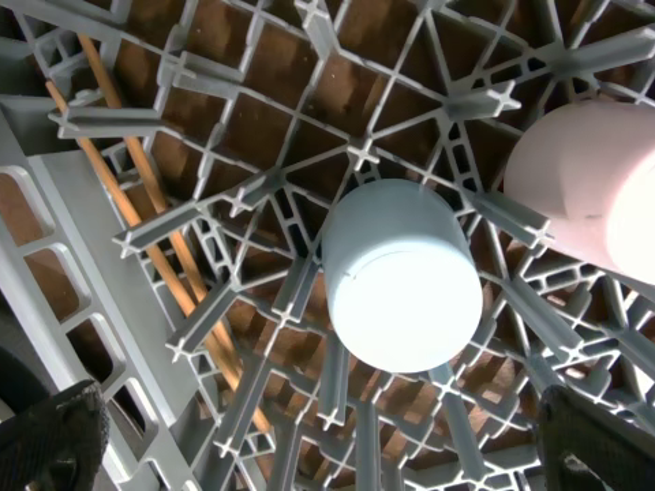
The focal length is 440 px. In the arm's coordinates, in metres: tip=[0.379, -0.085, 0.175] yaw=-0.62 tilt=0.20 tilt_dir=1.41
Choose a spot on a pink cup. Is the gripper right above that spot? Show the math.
Pink cup: pixel (639, 184)
Where the gripper would land: (332, 287)
Offset right in the picture ≈ 0.102 m
Offset up in the picture ≈ 0.041 m
Picture right, in the arm's axes = (cos(yaw), sin(yaw)) = (cos(-0.62), sin(-0.62)) = (0.814, -0.581)
Picture up, in the arm's axes = (-sin(yaw), cos(yaw)) = (0.581, 0.814)
Move = offset right × picture right + offset up × picture up = 0.102 × (0.814, -0.581) + 0.041 × (0.581, 0.814) = (0.107, -0.026) m
Goal = tip + move = (0.379, -0.085) + (0.107, -0.026) = (0.486, -0.111) m
Distance to move = √(0.107² + (-0.026)²) = 0.110 m
Lined up (within 0.02 m)? 0.110 ≥ 0.02, so no
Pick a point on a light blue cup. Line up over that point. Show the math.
Light blue cup: pixel (407, 278)
Where the gripper would land: (332, 287)
Offset right in the picture ≈ 0.027 m
Offset up in the picture ≈ 0.006 m
Picture right, in the arm's axes = (cos(yaw), sin(yaw)) = (cos(-0.62), sin(-0.62)) = (0.814, -0.581)
Picture up, in the arm's axes = (-sin(yaw), cos(yaw)) = (0.581, 0.814)
Move = offset right × picture right + offset up × picture up = 0.027 × (0.814, -0.581) + 0.006 × (0.581, 0.814) = (0.025, -0.011) m
Goal = tip + move = (0.379, -0.085) + (0.025, -0.011) = (0.404, -0.096) m
Distance to move = √(0.025² + (-0.011)²) = 0.027 m
Lined up to begin with (within 0.02 m)? 0.027 ≥ 0.02, so no
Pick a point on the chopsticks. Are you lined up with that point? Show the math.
Chopsticks: pixel (119, 194)
Where the gripper would land: (332, 287)
Offset right in the picture ≈ -0.129 m
Offset up in the picture ≈ 0.022 m
Picture right, in the arm's axes = (cos(yaw), sin(yaw)) = (cos(-0.62), sin(-0.62)) = (0.814, -0.581)
Picture up, in the arm's axes = (-sin(yaw), cos(yaw)) = (0.581, 0.814)
Move = offset right × picture right + offset up × picture up = -0.129 × (0.814, -0.581) + 0.022 × (0.581, 0.814) = (-0.092, 0.093) m
Goal = tip + move = (0.379, -0.085) + (-0.092, 0.093) = (0.287, 0.008) m
Distance to move = √((-0.092)² + 0.093²) = 0.131 m
Lined up (within 0.02 m)? 0.131 ≥ 0.02, so no
